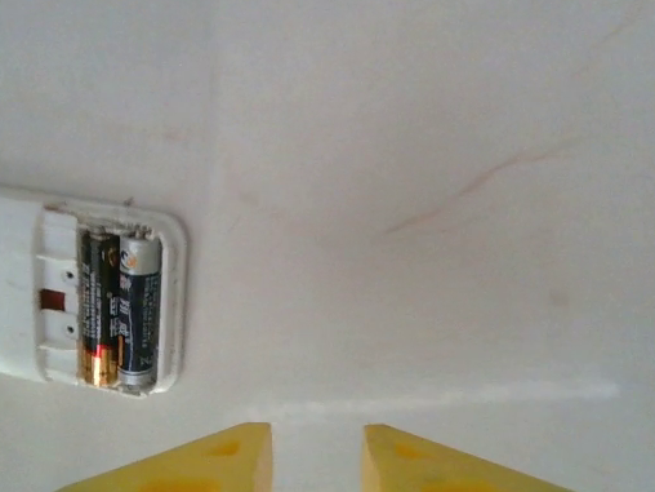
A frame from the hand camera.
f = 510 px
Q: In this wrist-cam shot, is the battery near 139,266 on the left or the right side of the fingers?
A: Left
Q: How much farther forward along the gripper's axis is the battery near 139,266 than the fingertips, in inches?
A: 2.0 inches
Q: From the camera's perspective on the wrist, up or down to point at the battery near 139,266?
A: Up
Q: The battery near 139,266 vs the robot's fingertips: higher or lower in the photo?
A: Higher
